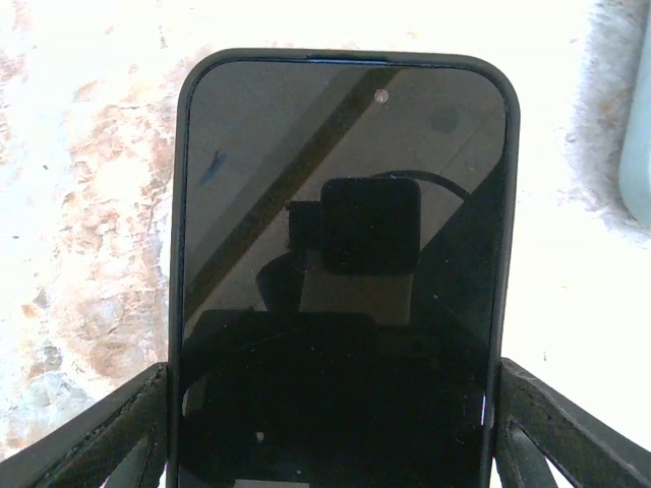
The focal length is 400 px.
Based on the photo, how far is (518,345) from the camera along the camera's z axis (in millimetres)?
96

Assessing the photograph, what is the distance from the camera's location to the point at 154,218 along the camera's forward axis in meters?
0.100

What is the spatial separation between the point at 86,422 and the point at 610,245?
0.379 feet

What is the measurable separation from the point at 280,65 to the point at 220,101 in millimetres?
16

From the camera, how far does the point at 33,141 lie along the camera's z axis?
101 mm

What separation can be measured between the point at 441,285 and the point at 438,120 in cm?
3.7

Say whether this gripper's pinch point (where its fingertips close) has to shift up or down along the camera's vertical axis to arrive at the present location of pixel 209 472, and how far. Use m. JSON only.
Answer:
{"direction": "down", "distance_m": 0.021}

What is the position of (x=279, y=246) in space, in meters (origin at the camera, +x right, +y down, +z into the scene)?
(-0.010, 0.000, 0.092)

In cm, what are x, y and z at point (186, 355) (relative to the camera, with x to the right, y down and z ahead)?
(-3.2, 2.6, 9.3)

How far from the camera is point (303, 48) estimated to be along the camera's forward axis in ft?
0.318

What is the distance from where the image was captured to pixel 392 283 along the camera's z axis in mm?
91

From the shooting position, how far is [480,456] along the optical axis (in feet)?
0.298

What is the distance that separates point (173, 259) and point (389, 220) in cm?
5.2

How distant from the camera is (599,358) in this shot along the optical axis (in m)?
0.095

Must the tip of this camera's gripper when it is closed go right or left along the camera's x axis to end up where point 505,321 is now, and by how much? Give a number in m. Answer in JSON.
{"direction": "right", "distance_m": 0.042}

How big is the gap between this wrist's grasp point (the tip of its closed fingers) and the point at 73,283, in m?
0.070

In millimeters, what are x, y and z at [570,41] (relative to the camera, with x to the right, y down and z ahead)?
(58, -49, 94)

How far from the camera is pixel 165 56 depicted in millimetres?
99

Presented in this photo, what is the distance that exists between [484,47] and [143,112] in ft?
0.279

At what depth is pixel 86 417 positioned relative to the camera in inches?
2.65

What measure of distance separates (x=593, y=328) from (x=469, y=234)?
0.040 metres

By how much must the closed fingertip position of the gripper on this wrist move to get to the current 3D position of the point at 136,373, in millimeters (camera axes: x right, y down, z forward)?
(-49, 0, 6)
